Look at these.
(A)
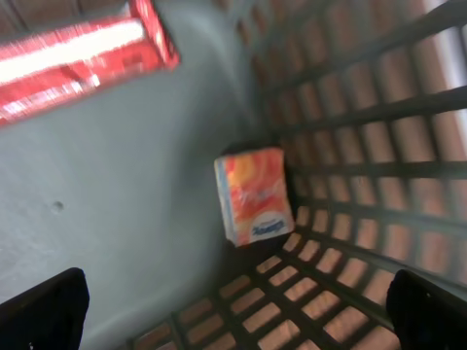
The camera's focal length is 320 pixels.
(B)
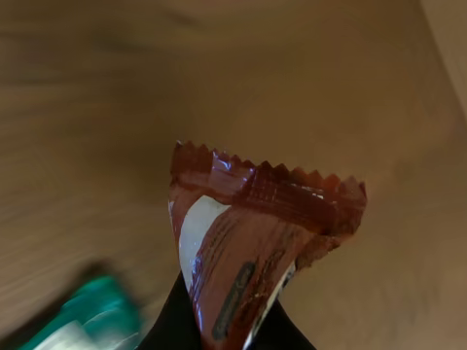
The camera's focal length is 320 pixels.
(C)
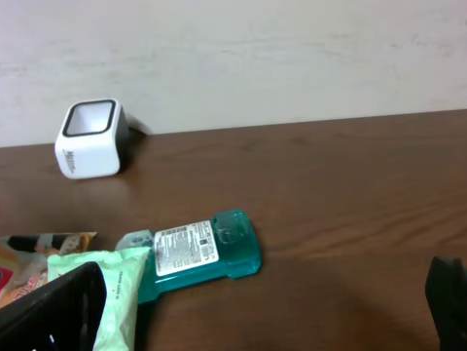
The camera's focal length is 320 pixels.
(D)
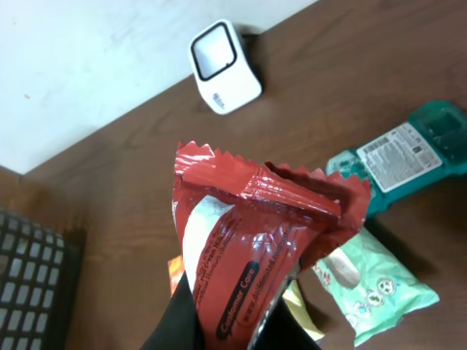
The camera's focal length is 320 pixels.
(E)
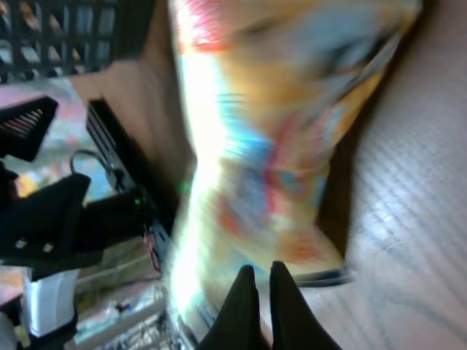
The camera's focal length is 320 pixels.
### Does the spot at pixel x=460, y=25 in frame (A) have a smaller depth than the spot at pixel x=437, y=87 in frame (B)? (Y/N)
Y

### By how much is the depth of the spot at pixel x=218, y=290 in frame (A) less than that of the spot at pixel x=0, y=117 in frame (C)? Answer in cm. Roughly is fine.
34 cm

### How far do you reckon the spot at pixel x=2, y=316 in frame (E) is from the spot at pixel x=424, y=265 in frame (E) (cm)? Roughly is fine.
56 cm

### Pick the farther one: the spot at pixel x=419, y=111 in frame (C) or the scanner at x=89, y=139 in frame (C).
The spot at pixel x=419, y=111 in frame (C)

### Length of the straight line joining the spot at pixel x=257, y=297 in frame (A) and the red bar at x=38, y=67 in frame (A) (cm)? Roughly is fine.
22 cm

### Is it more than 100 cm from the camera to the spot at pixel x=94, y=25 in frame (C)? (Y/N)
N

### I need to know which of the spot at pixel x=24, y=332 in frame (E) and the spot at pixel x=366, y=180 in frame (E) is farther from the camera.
The spot at pixel x=24, y=332 in frame (E)

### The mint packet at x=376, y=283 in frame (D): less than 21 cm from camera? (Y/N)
N

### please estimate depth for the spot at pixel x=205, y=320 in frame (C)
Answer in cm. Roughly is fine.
26 cm

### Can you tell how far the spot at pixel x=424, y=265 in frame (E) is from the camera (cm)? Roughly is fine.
19 cm

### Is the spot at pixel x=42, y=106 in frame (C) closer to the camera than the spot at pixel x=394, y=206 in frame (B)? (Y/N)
N

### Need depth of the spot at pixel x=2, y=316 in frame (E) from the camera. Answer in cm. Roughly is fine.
48 cm

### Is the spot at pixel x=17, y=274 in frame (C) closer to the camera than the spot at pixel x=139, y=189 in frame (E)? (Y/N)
Y

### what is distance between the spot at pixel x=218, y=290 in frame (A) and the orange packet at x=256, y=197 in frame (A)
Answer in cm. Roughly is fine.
9 cm

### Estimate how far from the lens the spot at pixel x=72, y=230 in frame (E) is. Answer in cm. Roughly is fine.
26 cm

